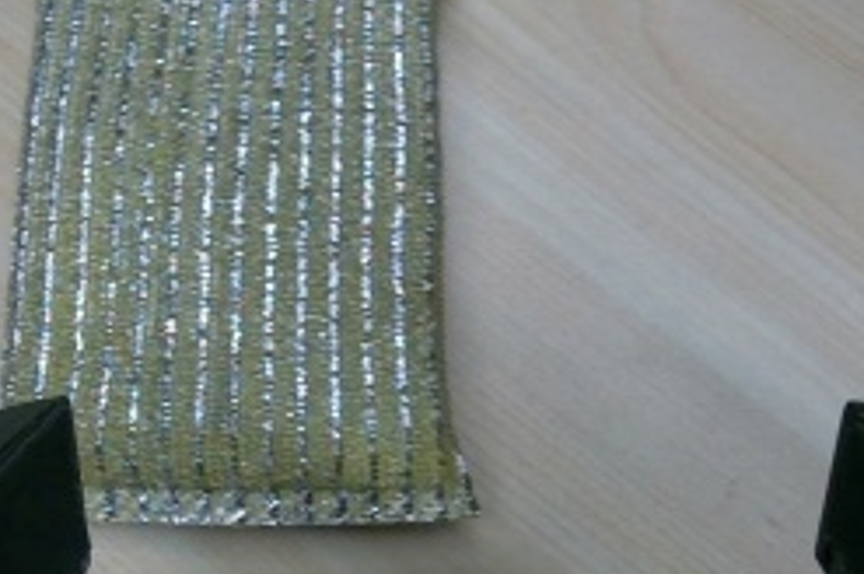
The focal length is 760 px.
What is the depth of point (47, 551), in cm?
8.0
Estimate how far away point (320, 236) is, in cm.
15.5
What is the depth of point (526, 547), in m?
0.15
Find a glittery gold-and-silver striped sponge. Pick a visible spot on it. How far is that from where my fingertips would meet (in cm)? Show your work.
Where the fingertips would meet: pixel (443, 418), depth ~ 11.2 cm
Glittery gold-and-silver striped sponge: pixel (229, 295), depth ~ 15.2 cm
Ahead = object depth - fingertip depth = 15.2 - 11.2 = 4.0 cm
Right of the fingertips ~ -4.0 cm
Down from the fingertips ~ -2.2 cm
Straight-line distance = sqrt(ahead**2 + right**2 + down**2) = sqrt(4.0**2 + (-4.0)**2 + (-2.2)**2) = 6.1 cm
